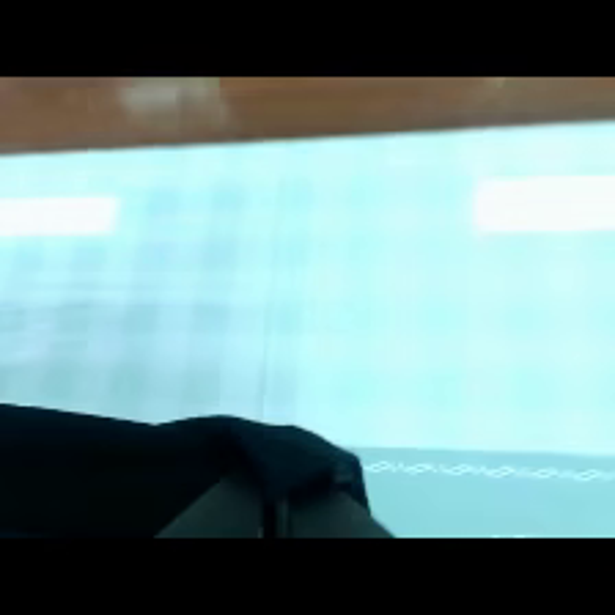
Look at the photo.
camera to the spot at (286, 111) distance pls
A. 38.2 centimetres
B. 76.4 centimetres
B
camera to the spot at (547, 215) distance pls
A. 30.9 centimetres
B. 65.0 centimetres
B
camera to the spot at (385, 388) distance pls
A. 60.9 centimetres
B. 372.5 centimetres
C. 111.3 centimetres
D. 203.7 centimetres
A
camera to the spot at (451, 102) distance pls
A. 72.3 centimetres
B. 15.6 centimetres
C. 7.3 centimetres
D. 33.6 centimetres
A
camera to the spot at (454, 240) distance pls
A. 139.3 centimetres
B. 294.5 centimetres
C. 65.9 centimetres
C
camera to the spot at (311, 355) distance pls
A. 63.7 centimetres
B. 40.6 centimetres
A
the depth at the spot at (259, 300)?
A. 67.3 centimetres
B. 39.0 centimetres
A
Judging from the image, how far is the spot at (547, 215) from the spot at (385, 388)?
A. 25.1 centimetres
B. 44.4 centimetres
A
